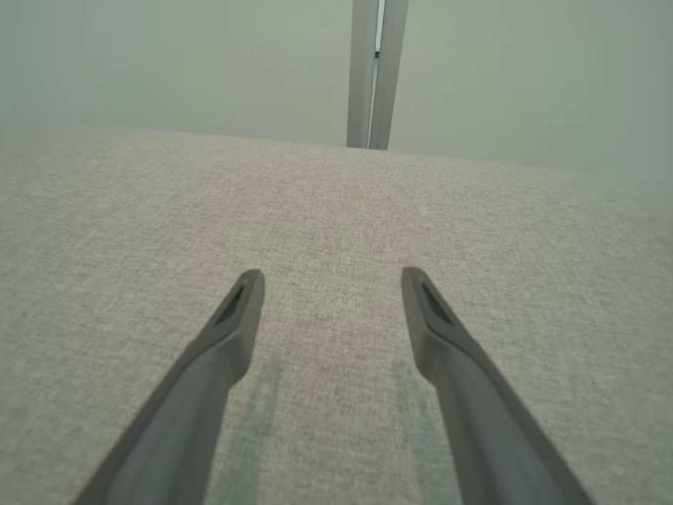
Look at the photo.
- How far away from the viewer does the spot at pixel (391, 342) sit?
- 13.7 centimeters
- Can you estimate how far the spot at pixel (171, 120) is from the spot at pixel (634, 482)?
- 74.2 centimeters
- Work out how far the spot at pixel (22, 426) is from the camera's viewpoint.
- 10.3 centimeters
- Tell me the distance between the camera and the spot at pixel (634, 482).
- 10.4 centimeters
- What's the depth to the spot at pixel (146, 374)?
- 11.9 centimeters
